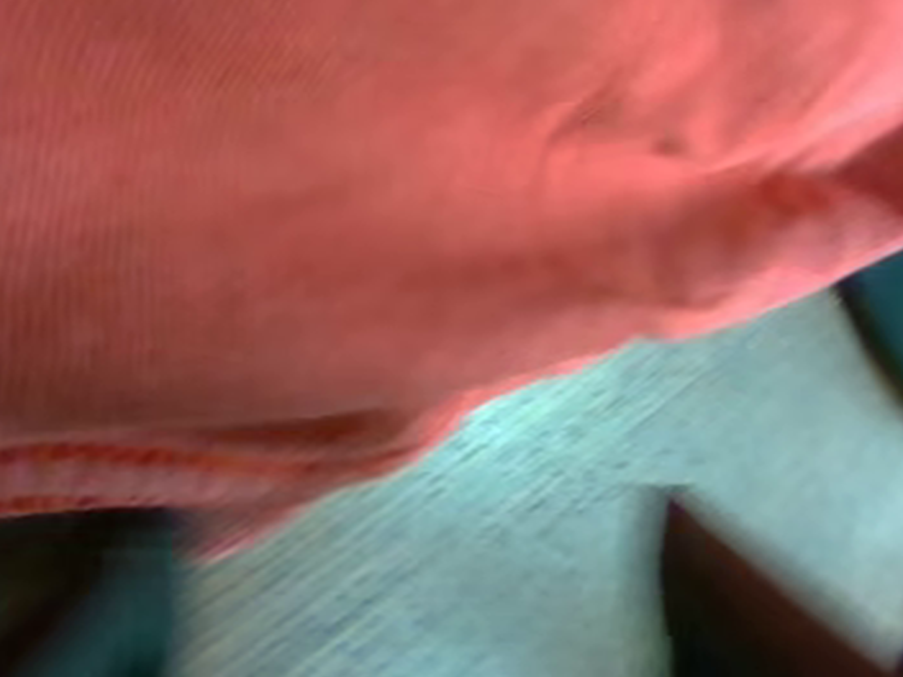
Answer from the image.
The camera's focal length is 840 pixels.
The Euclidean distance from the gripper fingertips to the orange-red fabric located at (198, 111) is 5.4cm.
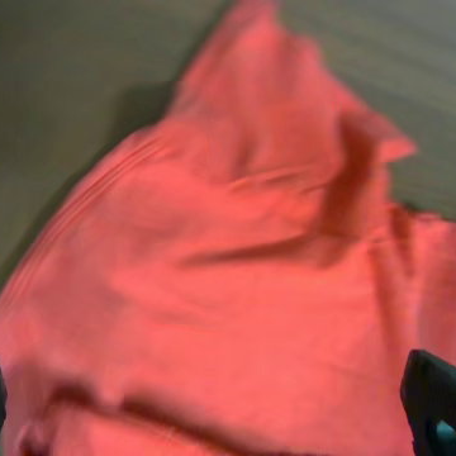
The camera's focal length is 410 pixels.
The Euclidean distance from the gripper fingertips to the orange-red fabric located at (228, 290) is 19.5cm.
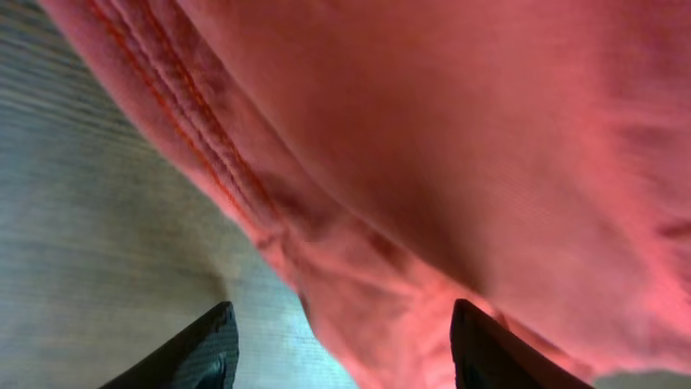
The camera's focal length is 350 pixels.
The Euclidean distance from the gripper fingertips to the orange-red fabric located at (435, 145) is 5.4cm.
